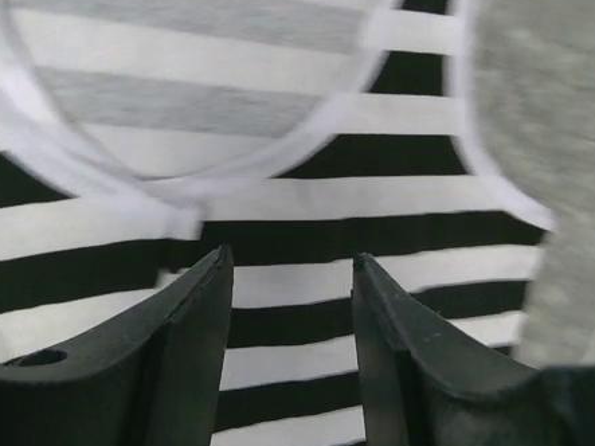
which of the spot at column 451, row 26 and the spot at column 517, row 341 does the camera see from farther away
the spot at column 517, row 341

Depth-wise, the spot at column 53, row 143 or the spot at column 580, row 270: which comes first?
the spot at column 53, row 143

how far the spot at column 517, row 341 from the spot at column 200, row 218
(in mm)
~196 mm

Between the spot at column 200, row 218 and the spot at column 570, row 304, which is further from where the shot was taken?
the spot at column 570, row 304

How far do you reckon the spot at column 580, row 270 is from the spot at column 451, row 26, in mm?
~166 mm

What's the camera depth reading for the spot at column 58, row 261, in mm?
~204 mm

